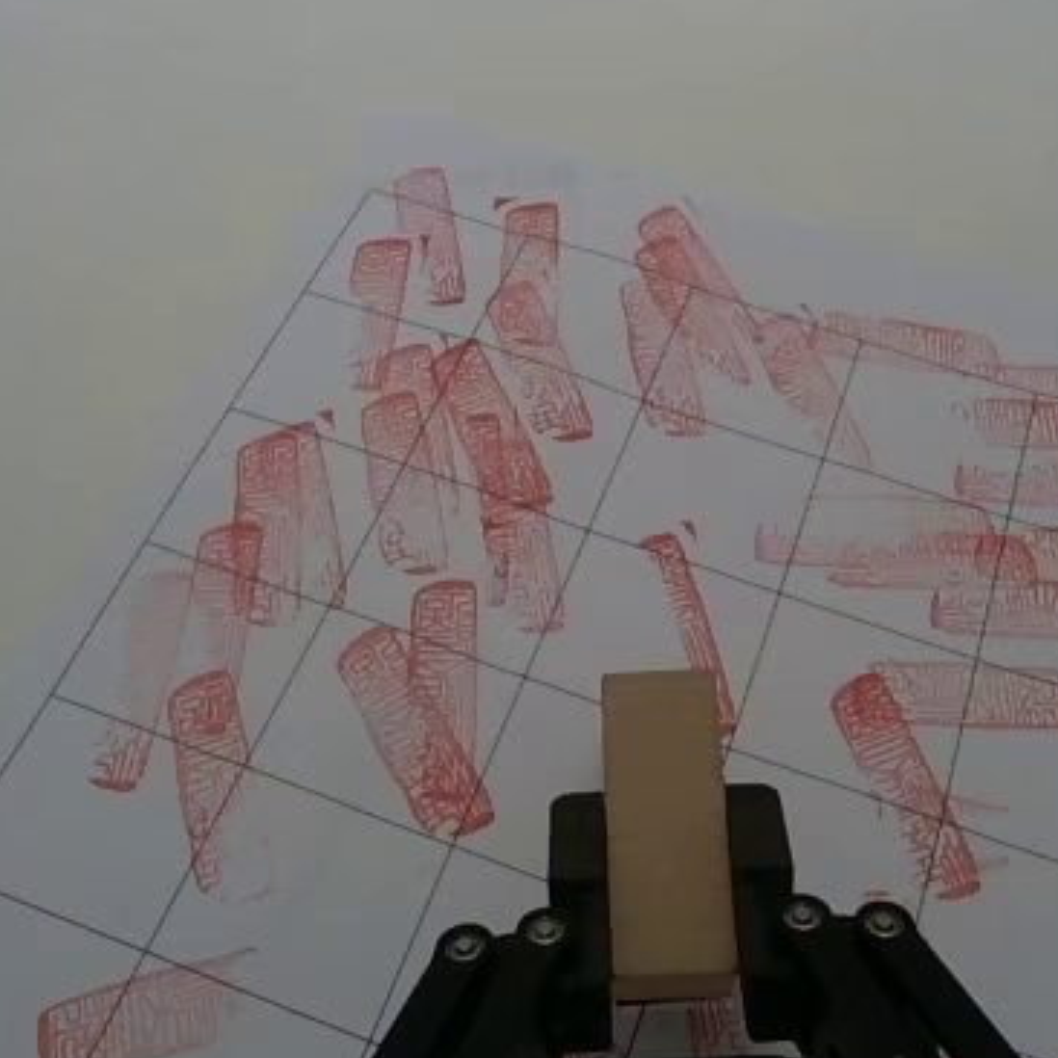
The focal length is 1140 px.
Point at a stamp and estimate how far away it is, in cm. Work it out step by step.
Location: (411, 735)
Opposite edges: (355, 640), (468, 832)
Size in the image = √((468 − 355)² + (832 − 640)²) = 223 px
Real size ≈ 4.2 cm
Distance from the camera = focal length × real size ÷ size in the image = 1140 × 4.2 ÷ 223 = 21.5 cm
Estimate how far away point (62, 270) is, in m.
0.250
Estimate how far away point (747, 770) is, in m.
0.205
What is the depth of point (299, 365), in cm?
24.1
